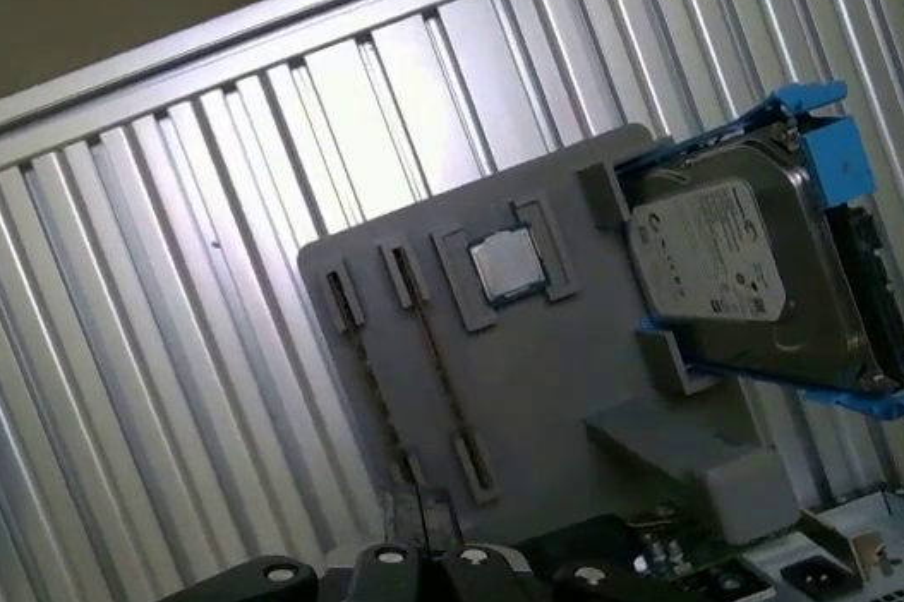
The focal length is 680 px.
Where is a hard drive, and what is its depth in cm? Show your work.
Pixel: (765, 280)
Edge pixels: (719, 140), (800, 383)
Size in pixels = sqrt((800 - 719)^2 + (383 - 140)^2) = 256 px
True size: about 10.1 cm
Distance from the camera = focal length * true size / size in pixels = 680 * 10.1 / 256 = 26.8 cm
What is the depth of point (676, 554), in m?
0.309
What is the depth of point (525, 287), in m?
0.360
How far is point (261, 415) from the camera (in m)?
0.374
